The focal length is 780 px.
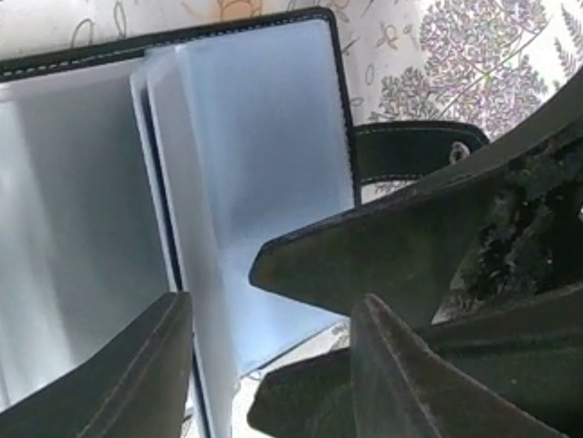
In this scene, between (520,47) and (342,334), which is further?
(520,47)

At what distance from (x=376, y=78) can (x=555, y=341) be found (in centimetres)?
15.6

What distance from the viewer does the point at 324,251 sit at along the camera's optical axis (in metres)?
0.21

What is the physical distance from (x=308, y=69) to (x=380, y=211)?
2.19 inches

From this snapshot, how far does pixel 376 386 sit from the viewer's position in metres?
0.11

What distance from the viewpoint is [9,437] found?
0.08 meters

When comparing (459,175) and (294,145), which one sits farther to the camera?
(294,145)

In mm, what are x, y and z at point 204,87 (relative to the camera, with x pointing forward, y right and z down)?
(210, -24, -36)

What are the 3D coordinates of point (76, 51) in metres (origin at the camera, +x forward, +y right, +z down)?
(0.186, -0.052, -0.040)

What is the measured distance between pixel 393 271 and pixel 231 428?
0.233ft

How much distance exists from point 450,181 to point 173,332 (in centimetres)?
10.7

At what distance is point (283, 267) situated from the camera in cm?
21.0

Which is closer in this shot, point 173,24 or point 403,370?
point 403,370

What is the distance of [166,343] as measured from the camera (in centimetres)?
11.6

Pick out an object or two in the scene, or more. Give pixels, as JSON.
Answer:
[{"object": "clear sleeve leaf", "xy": [236, 219]}]

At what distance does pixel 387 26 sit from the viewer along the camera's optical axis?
0.919ft

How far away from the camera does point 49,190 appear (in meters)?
0.18

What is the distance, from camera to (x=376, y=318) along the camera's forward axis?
0.13 m
